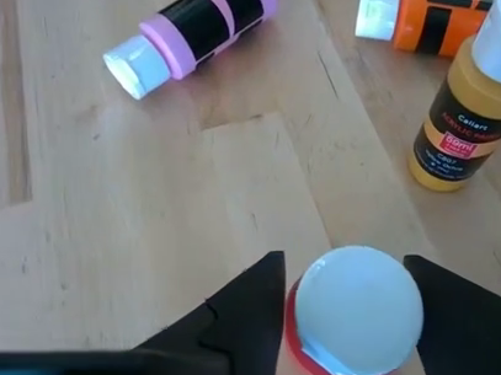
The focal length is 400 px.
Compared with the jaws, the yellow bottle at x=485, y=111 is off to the right.
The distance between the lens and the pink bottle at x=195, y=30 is 0.205 m.
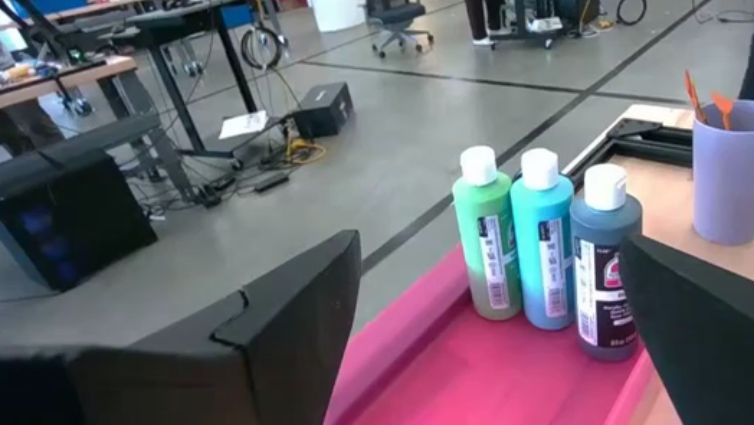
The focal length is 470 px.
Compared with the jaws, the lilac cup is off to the right.
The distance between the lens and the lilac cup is 0.427 m.
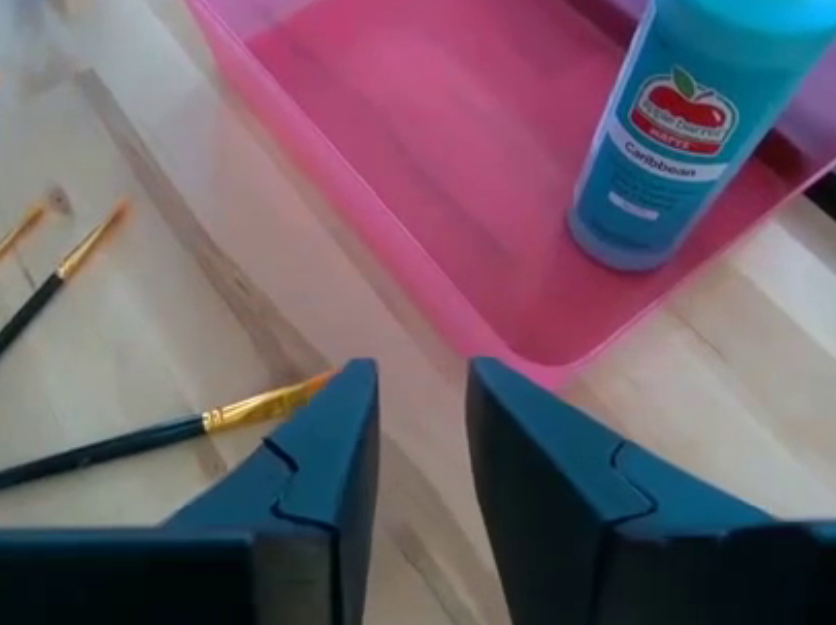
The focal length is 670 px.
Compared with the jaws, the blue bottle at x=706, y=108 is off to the right.
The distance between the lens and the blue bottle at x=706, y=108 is 0.194 m.
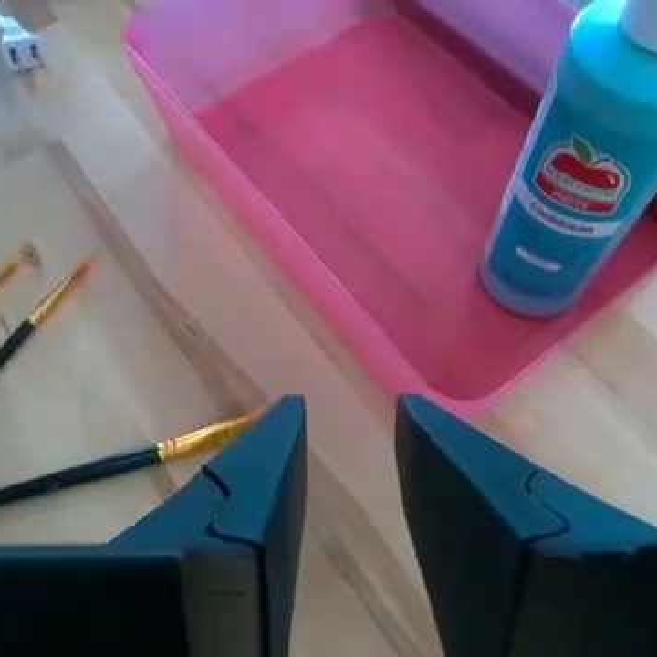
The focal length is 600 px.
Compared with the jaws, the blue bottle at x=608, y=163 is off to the right.
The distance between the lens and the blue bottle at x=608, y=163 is 0.190 m.
